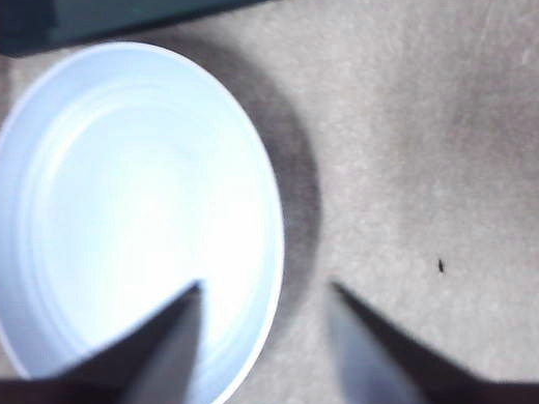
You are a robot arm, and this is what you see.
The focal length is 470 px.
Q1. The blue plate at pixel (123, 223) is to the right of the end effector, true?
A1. no

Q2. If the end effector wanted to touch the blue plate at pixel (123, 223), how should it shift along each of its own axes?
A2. left 8.2 cm, down 3.7 cm, forward 14.1 cm

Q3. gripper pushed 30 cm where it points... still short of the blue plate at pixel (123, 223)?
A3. no

